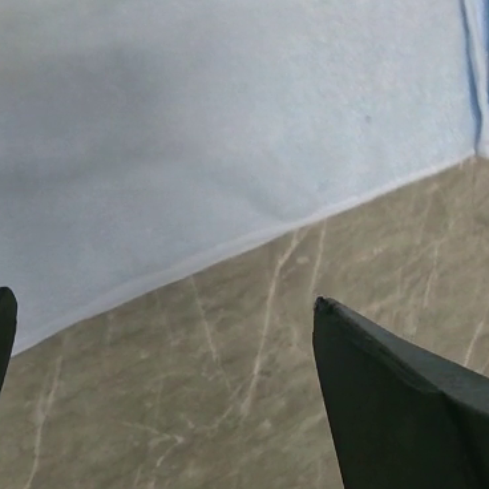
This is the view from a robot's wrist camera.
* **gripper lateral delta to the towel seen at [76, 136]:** left 48 mm
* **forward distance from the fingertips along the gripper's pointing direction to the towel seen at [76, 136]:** 123 mm
